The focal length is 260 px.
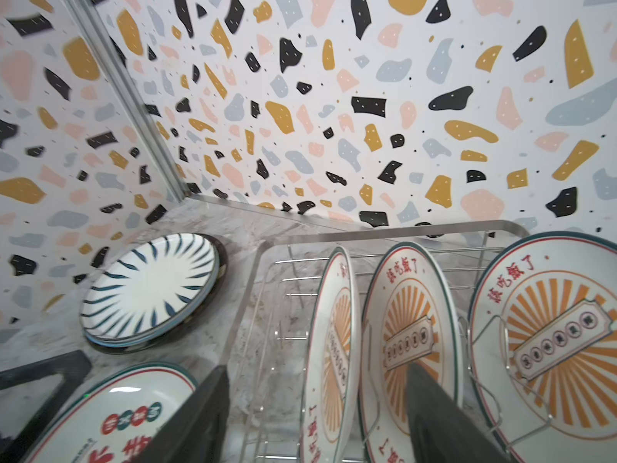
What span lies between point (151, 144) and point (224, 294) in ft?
1.406

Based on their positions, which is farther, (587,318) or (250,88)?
(250,88)

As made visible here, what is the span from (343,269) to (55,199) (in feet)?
1.970

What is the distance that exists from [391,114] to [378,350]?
0.981 feet

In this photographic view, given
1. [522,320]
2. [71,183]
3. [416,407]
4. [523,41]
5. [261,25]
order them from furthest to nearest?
[71,183] > [261,25] > [523,41] > [522,320] > [416,407]

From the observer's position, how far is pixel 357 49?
344 mm

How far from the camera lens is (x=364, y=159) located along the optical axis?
1.427ft

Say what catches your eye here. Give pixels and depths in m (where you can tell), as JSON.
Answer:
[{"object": "dish rack", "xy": [393, 234]}, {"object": "frontmost plate", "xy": [330, 320]}, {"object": "red-character plate", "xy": [126, 417], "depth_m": 0.307}]

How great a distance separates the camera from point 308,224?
53.0 cm

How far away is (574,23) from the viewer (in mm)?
243

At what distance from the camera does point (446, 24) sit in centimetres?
28.7

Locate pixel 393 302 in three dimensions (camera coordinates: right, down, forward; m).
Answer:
(0.086, 0.067, 0.259)

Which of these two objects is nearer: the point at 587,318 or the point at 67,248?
the point at 587,318

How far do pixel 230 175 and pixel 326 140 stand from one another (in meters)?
0.270

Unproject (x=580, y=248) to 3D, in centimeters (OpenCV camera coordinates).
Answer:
(20.5, 1.2, 18.7)

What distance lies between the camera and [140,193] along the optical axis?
654mm

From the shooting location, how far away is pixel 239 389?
1.043 ft

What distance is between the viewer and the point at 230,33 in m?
0.411
